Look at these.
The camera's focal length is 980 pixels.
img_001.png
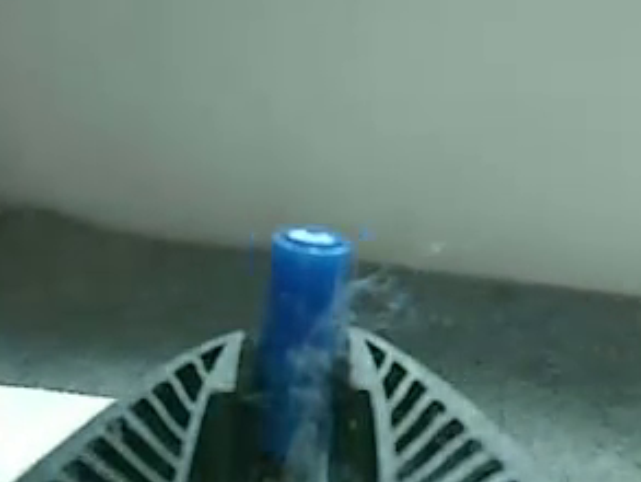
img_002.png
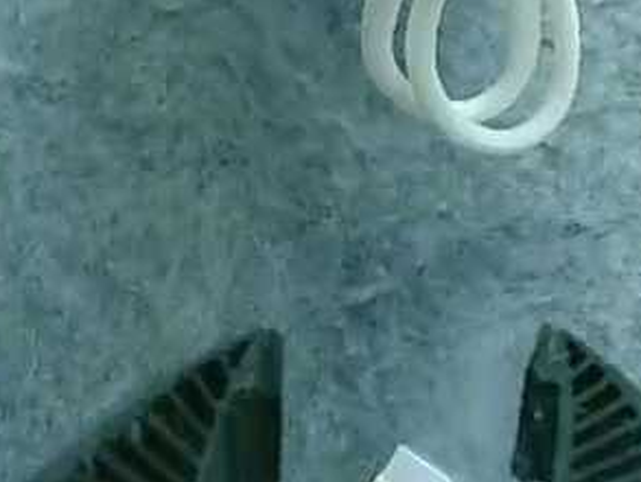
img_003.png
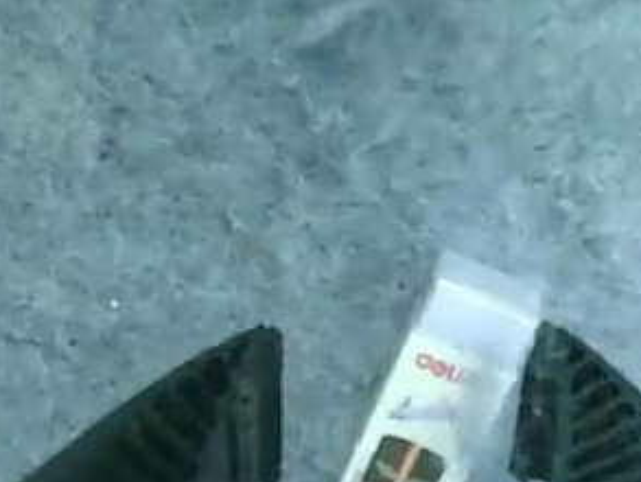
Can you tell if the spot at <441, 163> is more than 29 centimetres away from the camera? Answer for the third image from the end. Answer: Yes.
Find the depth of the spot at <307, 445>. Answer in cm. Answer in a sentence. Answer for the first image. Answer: Seen from the camera, the spot at <307, 445> lies at a depth of 12.3 centimetres.
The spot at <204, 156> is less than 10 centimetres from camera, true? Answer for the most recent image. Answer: No.
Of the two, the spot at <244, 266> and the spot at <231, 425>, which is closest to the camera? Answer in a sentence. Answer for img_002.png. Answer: Looking at the spot at <244, 266> and the spot at <231, 425>, the camera sits closer to the spot at <231, 425>.
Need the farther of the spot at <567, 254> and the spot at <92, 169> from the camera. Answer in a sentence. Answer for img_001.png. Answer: Comparing the spot at <92, 169> and the spot at <567, 254>, the more distant object is the spot at <92, 169>.
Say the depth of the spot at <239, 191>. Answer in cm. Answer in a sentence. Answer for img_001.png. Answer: From the lens, the spot at <239, 191> is about 68.2 centimetres away.
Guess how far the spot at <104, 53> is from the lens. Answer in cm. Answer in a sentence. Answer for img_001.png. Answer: The distance between the camera and the spot at <104, 53> comes out to 65.4 centimetres.
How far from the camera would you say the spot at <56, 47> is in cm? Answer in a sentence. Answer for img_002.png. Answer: Looking through the camera, the spot at <56, 47> is about 29.1 centimetres away.
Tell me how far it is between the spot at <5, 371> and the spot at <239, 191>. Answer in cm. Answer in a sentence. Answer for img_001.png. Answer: The spot at <5, 371> and the spot at <239, 191> are 19.5 centimetres apart.
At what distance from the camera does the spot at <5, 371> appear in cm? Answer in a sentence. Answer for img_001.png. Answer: The picture puts the spot at <5, 371> at a depth of 67.0 centimetres.
